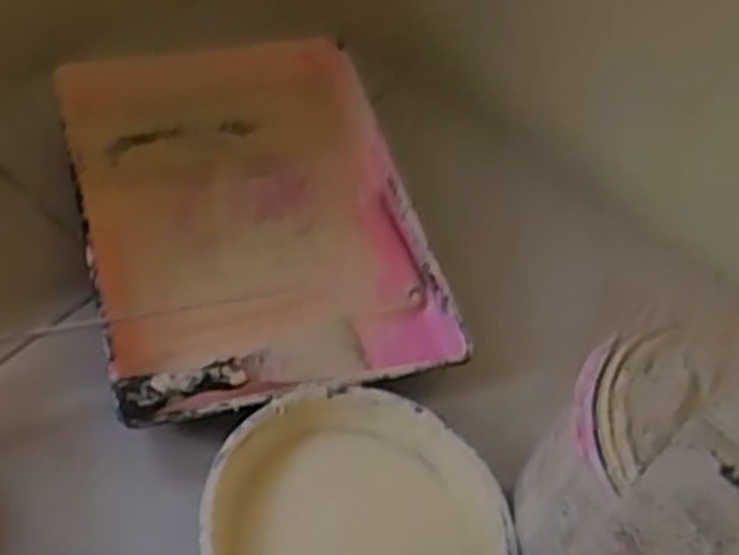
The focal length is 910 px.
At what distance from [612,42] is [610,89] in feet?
0.180

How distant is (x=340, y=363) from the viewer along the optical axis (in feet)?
2.363

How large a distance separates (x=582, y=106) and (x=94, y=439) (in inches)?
29.39

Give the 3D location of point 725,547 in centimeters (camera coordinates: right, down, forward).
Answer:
(17.1, 13.0, 47.7)

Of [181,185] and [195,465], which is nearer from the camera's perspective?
[195,465]

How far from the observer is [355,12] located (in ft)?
3.677

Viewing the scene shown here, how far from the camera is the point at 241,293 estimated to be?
0.736 meters

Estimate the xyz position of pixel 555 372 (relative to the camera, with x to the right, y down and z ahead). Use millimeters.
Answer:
(147, 75, 762)

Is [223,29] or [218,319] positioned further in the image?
[223,29]

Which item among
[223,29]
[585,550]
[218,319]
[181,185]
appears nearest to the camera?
[585,550]

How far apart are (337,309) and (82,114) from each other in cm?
29.6

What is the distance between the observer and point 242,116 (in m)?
0.889

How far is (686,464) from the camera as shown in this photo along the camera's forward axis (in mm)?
504

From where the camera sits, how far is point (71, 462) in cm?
64.6

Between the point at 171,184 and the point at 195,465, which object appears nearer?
the point at 195,465

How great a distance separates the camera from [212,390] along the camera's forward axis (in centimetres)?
65.9

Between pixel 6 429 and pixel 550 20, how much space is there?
769 millimetres

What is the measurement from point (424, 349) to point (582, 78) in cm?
54.1

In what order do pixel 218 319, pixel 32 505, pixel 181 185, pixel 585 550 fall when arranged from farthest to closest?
pixel 181 185
pixel 218 319
pixel 32 505
pixel 585 550

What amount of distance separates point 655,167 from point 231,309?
592 mm

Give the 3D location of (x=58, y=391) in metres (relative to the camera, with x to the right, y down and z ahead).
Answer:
(-0.233, 0.086, 0.661)

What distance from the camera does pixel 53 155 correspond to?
32.04 inches

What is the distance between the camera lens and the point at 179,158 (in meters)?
0.863
